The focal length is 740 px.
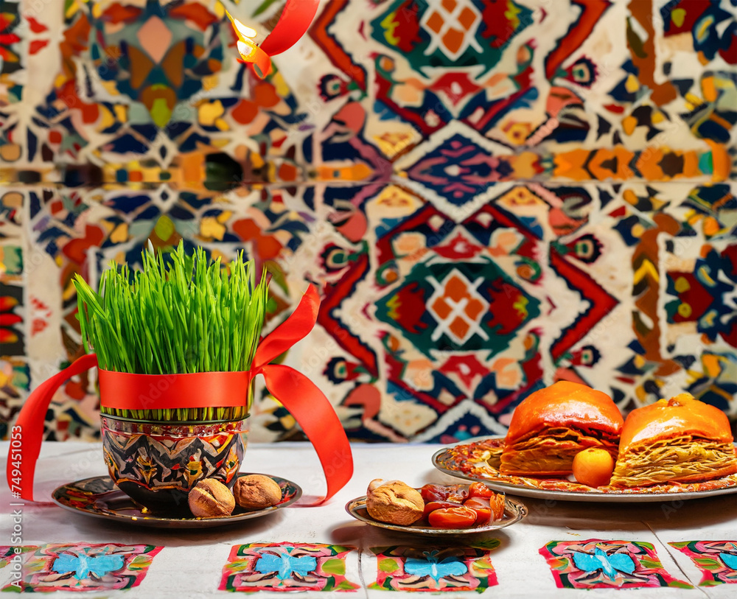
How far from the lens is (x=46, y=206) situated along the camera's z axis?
1.15m

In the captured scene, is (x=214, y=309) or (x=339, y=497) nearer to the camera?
(x=214, y=309)

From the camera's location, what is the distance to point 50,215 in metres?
1.15

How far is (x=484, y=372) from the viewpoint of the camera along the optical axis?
116 cm

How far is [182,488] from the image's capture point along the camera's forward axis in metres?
0.69

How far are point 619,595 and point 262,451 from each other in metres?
0.64

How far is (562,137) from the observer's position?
1144mm

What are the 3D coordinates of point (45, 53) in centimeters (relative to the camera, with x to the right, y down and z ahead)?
(-50, -38, 115)

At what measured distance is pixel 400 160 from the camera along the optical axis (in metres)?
1.16

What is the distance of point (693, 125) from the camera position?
1.14m

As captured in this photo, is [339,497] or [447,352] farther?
[447,352]

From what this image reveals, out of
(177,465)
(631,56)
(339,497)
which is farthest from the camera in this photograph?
(631,56)

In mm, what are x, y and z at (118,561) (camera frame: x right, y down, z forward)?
(-206, 215, 607)

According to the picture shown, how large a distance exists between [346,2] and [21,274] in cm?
66

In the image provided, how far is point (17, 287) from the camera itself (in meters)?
1.16

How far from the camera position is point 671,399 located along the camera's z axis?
2.61 feet

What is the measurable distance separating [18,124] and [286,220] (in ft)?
1.46

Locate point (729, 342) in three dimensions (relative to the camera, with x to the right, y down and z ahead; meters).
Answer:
(0.56, 0.07, 1.15)

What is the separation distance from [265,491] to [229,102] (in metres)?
0.67

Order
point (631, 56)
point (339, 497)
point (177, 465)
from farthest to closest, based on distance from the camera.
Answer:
point (631, 56) > point (339, 497) > point (177, 465)

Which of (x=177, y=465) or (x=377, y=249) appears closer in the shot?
(x=177, y=465)

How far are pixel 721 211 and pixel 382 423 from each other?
0.62 m

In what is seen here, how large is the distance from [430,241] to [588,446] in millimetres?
458
